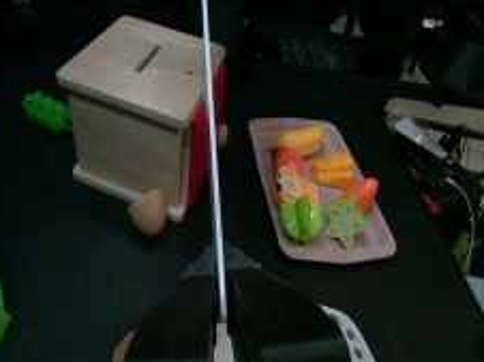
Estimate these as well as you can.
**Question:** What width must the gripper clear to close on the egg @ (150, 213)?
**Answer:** 3.9 cm

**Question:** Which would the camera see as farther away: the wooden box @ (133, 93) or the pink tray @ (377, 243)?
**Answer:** the pink tray

